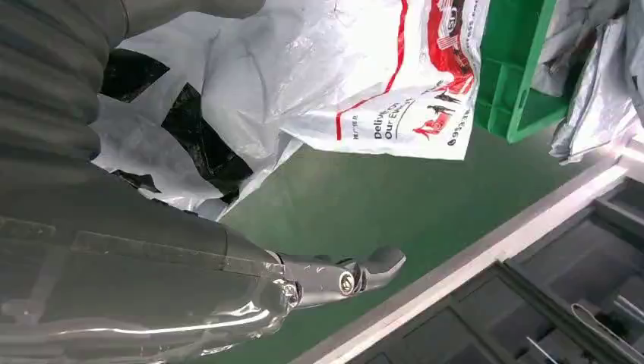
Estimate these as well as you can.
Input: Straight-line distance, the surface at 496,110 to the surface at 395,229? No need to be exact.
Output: 10in
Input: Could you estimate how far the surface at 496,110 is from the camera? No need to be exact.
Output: 13in
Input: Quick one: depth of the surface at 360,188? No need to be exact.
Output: 17in
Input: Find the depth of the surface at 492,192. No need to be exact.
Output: 24in
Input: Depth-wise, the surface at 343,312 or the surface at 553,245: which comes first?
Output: the surface at 343,312
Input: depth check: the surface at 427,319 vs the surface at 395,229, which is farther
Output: the surface at 427,319
